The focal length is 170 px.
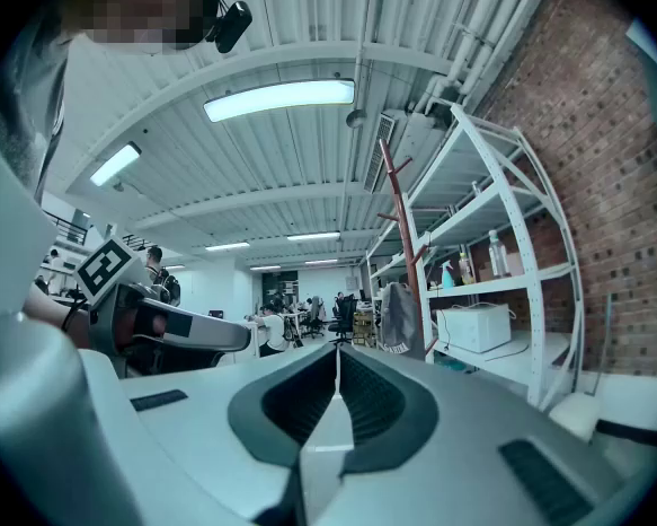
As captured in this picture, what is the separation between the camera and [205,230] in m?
3.719

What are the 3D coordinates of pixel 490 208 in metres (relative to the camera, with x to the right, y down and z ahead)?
(0.873, -0.300, 0.676)

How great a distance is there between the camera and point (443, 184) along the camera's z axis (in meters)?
1.140

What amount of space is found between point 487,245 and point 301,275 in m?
4.440

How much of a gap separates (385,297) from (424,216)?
1609 mm

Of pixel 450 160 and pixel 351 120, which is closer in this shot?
pixel 450 160

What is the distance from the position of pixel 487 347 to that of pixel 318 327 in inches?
176.08

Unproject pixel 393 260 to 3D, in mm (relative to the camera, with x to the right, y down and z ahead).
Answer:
(783, -34, 1955)

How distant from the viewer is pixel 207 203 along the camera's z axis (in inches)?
104.03

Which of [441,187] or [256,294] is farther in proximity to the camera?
[256,294]

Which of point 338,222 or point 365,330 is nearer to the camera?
point 365,330

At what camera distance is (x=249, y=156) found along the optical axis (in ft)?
6.384

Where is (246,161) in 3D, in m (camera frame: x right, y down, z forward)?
(-1.128, -1.366, 2.011)

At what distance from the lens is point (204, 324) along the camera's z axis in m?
0.128

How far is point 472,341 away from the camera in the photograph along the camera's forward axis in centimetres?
75.5

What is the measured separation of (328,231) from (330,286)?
67.85 inches

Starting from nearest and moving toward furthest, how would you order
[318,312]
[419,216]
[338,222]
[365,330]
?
[419,216], [365,330], [338,222], [318,312]

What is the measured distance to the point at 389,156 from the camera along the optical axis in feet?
2.074

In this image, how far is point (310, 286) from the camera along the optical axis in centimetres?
490.0

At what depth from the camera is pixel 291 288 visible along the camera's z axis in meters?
4.990

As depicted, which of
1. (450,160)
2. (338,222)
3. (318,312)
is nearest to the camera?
(450,160)

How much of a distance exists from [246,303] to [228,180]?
3897mm

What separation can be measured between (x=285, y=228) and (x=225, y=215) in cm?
141.3
